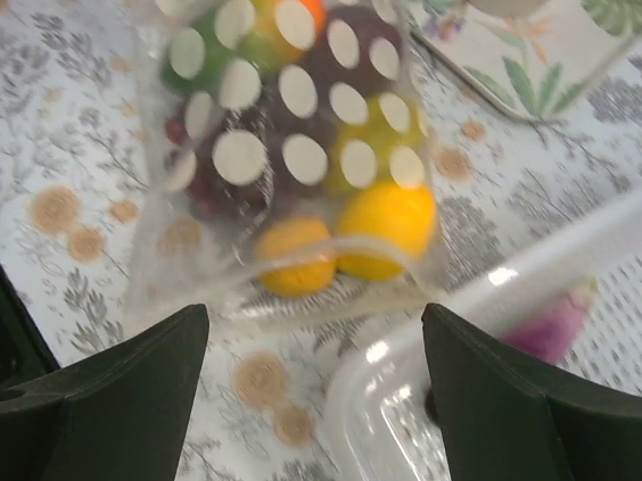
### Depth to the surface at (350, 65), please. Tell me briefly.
The depth is 0.28 metres.

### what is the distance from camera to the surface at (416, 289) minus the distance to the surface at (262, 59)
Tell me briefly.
About 0.10 metres further away.

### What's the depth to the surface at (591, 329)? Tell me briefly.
Approximately 0.35 metres.

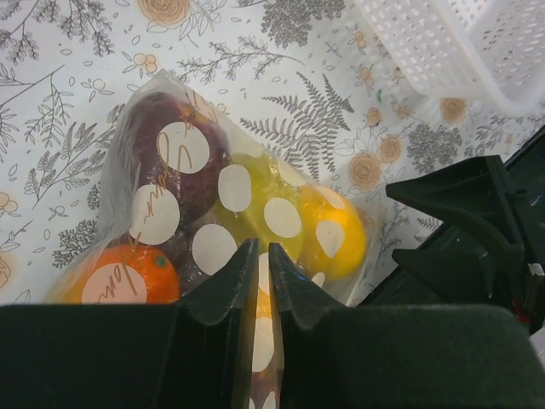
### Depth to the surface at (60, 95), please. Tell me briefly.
The depth is 0.24 metres.

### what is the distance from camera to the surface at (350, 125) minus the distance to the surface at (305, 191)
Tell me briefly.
About 0.09 metres further away.

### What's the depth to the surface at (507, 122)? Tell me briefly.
Approximately 0.42 metres.

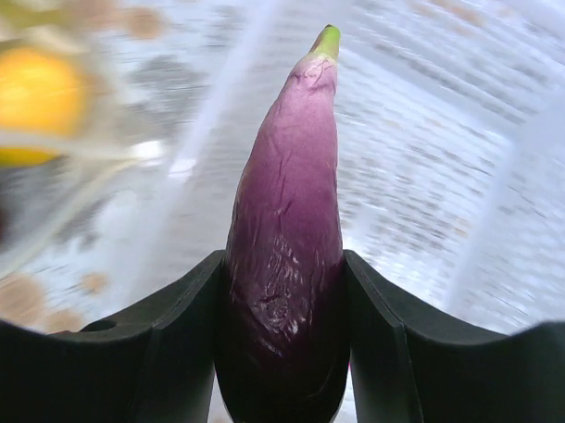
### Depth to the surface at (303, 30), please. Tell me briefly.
The depth is 0.31 metres.

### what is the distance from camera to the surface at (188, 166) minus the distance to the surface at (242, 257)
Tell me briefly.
About 0.17 metres further away.

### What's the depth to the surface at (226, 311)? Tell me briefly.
Approximately 0.12 metres.

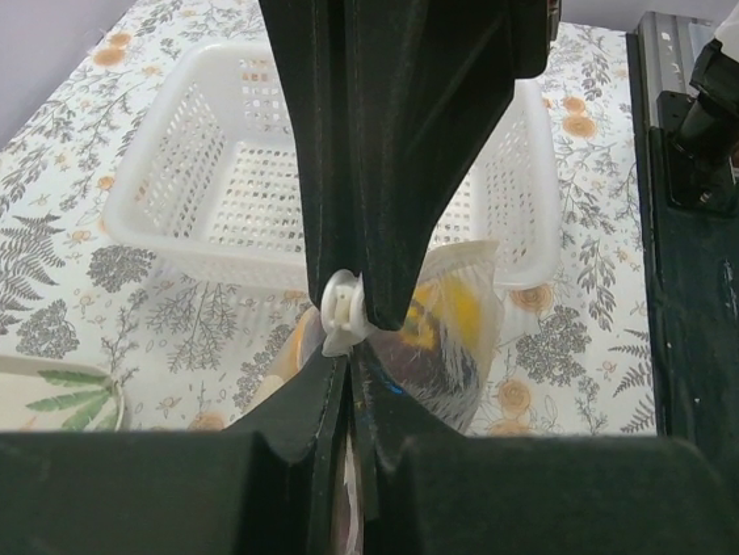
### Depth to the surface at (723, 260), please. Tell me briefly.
The depth is 0.52 metres.

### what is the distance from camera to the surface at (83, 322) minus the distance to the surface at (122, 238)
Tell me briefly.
About 0.08 metres further away.

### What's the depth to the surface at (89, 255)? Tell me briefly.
Approximately 0.49 metres.

